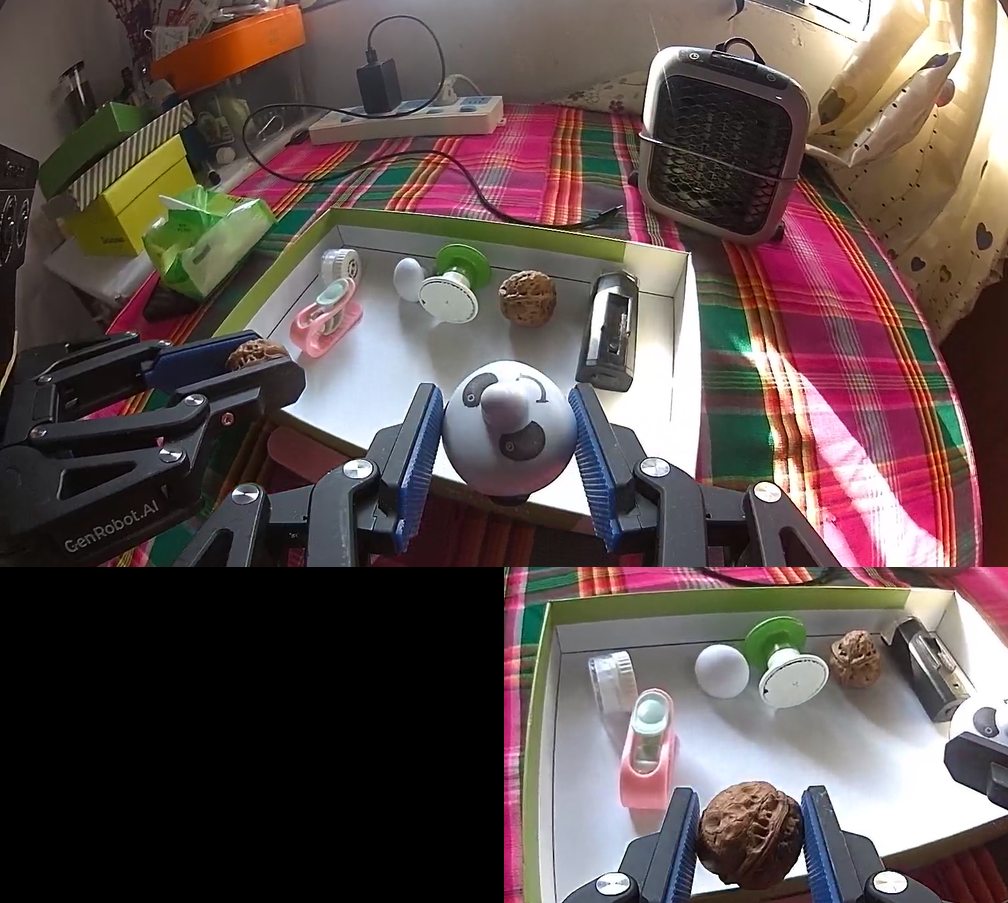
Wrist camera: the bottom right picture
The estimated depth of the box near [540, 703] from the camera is 16 centimetres.
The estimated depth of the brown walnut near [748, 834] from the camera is 10 centimetres.
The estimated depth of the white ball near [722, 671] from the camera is 20 centimetres.
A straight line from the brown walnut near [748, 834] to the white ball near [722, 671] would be 11 centimetres long.
